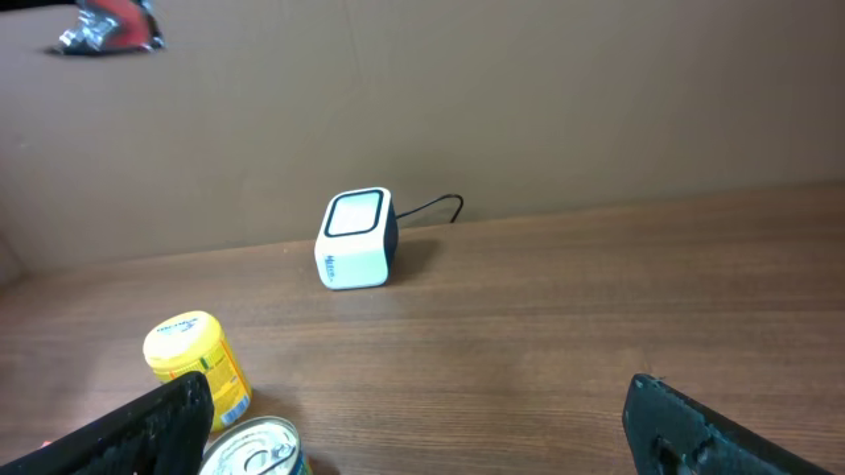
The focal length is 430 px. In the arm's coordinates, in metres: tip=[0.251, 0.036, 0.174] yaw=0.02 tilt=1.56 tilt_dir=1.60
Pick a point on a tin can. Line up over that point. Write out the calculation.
Tin can: pixel (256, 449)
Where the gripper would land: below the image
Gap right in the image ≈ -0.149 m
Gap up in the image ≈ 0.132 m
Image right, in the arm's axes = (cos(yaw), sin(yaw)) = (cos(0.02), sin(0.02)) = (1.000, 0.020)
Image up, in the arm's axes = (-sin(yaw), cos(yaw)) = (-0.020, 1.000)
Move = gap right × image right + gap up × image up = -0.149 × (1.000, 0.020) + 0.132 × (-0.020, 1.000) = (-0.152, 0.129) m
Goal = tip + move = (0.251, 0.036) + (-0.152, 0.129) = (0.099, 0.165) m
Length of the move = √((-0.152)² + 0.129²) = 0.199 m
Lined up before the move (within 0.02 m)? 0.199 ≥ 0.02, so no
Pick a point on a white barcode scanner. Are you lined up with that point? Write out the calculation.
White barcode scanner: pixel (359, 230)
Where the gripper would land: below the image
Gap right in the image ≈ -0.105 m
Gap up in the image ≈ 0.407 m
Image right, in the arm's axes = (cos(yaw), sin(yaw)) = (cos(0.02), sin(0.02)) = (1.000, 0.020)
Image up, in the arm's axes = (-sin(yaw), cos(yaw)) = (-0.020, 1.000)
Move = gap right × image right + gap up × image up = -0.105 × (1.000, 0.020) + 0.407 × (-0.020, 1.000) = (-0.113, 0.405) m
Goal = tip + move = (0.251, 0.036) + (-0.113, 0.405) = (0.138, 0.441) m
Length of the move = √((-0.113)² + 0.405²) = 0.420 m
Lined up (within 0.02 m)? 0.420 ≥ 0.02, so no
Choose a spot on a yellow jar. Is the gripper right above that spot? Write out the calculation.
Yellow jar: pixel (186, 345)
Where the gripper would land: below the image
Gap right in the image ≈ -0.208 m
Gap up in the image ≈ 0.191 m
Image right, in the arm's axes = (cos(yaw), sin(yaw)) = (cos(0.02), sin(0.02)) = (1.000, 0.020)
Image up, in the arm's axes = (-sin(yaw), cos(yaw)) = (-0.020, 1.000)
Move = gap right × image right + gap up × image up = -0.208 × (1.000, 0.020) + 0.191 × (-0.020, 1.000) = (-0.212, 0.187) m
Goal = tip + move = (0.251, 0.036) + (-0.212, 0.187) = (0.039, 0.223) m
Length of the move = √((-0.212)² + 0.187²) = 0.283 m
Lined up (within 0.02 m)? 0.283 ≥ 0.02, so no
